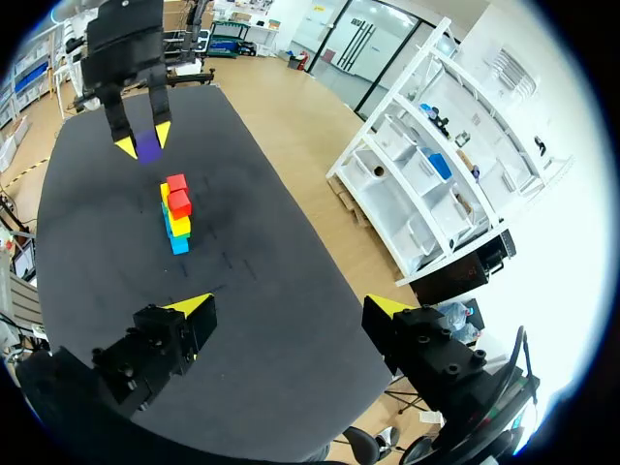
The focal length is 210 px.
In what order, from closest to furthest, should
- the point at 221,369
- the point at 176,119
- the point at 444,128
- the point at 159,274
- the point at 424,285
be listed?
the point at 221,369
the point at 159,274
the point at 176,119
the point at 444,128
the point at 424,285

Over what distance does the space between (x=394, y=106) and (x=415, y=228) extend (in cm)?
107.5

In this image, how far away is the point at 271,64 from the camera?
2.798m

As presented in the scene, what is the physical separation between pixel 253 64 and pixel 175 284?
359.5cm

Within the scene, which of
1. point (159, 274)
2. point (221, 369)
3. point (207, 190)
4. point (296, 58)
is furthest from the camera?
point (296, 58)

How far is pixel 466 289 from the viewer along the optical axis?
1113 mm

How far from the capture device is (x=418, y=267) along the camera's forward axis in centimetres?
150.2

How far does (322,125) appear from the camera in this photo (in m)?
2.210

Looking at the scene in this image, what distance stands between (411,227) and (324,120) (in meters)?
1.702

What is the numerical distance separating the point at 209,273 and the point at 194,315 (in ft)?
0.956

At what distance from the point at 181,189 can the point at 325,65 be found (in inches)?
153.46

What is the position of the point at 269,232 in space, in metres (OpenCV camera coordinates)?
(-0.058, 0.016, 0.435)

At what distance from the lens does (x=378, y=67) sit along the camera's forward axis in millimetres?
2195

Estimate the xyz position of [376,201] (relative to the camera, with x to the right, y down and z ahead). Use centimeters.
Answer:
(66.1, -20.5, 161.2)

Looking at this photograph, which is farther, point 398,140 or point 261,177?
point 398,140

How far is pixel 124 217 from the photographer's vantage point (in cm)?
30.9

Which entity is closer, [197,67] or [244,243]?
[244,243]

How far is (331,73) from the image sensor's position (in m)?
2.842

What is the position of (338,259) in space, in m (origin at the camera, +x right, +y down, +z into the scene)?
(0.287, 0.231, 1.383)

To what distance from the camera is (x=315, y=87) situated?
2.815 m

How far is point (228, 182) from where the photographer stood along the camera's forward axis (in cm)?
45.7

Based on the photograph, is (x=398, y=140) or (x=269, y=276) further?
(x=398, y=140)

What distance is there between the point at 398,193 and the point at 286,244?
5.387ft
